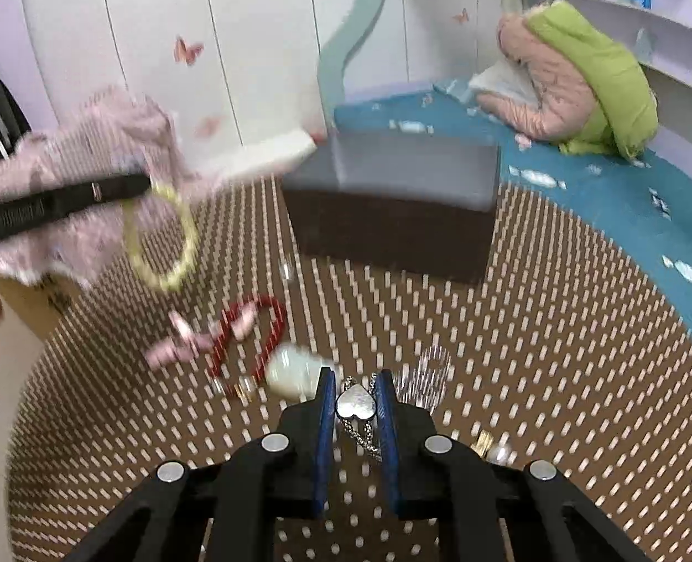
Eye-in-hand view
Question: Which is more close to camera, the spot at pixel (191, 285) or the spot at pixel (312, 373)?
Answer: the spot at pixel (312, 373)

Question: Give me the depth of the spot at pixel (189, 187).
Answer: 1137 millimeters

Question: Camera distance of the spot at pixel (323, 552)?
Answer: 121 millimeters

